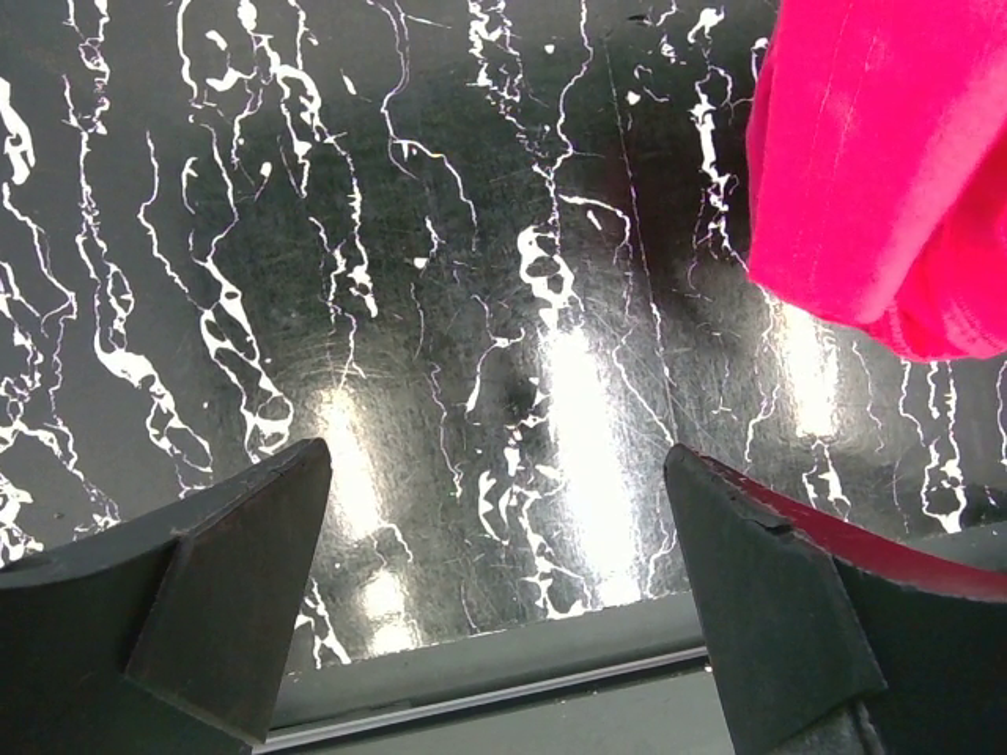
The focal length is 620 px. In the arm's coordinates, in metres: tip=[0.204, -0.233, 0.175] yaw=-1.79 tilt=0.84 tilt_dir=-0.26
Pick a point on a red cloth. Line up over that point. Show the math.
Red cloth: at (878, 134)
Where the gripper would land: (488, 412)
Offset right in the picture ≈ 0.096 m
Offset up in the picture ≈ 0.083 m
Picture right, in the arm's axes = (cos(yaw), sin(yaw)) = (cos(-1.79), sin(-1.79)) = (-0.217, -0.976)
Picture up, in the arm's axes = (-sin(yaw), cos(yaw)) = (0.976, -0.217)
Move = offset right × picture right + offset up × picture up = 0.096 × (-0.217, -0.976) + 0.083 × (0.976, -0.217) = (0.060, -0.112) m
Target = tip + move = (0.204, -0.233) + (0.060, -0.112) = (0.264, -0.345) m
Distance to move = √(0.060² + (-0.112)²) = 0.127 m
Lined up before moving (within 0.02 m)? 0.127 ≥ 0.02, so no
